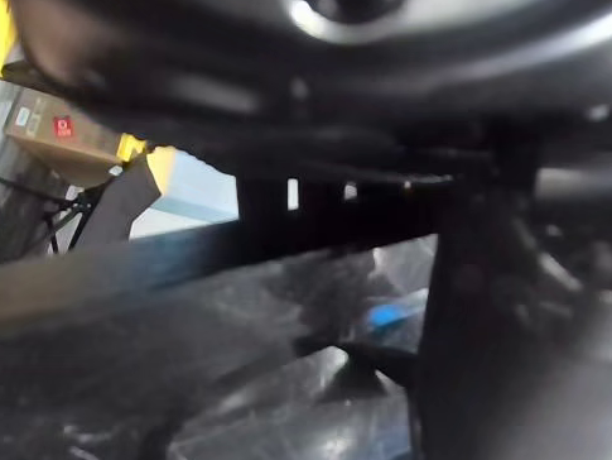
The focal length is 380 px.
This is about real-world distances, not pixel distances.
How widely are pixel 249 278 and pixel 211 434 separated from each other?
0.113 feet

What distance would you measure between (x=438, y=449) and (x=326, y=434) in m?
0.033

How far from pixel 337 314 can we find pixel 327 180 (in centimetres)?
3.1

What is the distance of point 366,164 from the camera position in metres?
0.056

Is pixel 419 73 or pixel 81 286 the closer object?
pixel 419 73

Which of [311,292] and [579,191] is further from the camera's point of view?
[311,292]

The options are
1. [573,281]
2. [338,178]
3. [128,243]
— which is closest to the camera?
[573,281]

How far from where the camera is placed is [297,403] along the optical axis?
8.1 cm

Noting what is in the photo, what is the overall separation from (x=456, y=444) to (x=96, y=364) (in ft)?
0.200

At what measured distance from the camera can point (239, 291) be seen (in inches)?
2.82

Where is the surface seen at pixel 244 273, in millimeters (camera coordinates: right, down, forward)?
(-11, 8, 71)

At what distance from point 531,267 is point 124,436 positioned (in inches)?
2.95

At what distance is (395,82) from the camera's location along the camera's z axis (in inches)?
1.69

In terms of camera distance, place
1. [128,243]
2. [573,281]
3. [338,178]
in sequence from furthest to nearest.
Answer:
[128,243] > [338,178] > [573,281]

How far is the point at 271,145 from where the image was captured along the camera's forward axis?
0.054m

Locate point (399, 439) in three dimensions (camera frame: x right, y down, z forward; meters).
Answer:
(0.024, 0.055, 0.093)

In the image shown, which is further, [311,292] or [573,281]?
[311,292]

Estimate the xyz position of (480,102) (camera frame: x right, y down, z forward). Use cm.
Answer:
(2.0, -1.5, 4.3)

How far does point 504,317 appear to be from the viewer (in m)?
0.045

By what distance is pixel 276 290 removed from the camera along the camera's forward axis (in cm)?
7.4

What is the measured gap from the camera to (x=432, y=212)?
86mm

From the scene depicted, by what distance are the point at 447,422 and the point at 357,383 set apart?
32mm

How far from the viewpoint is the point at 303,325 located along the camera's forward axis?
79 millimetres
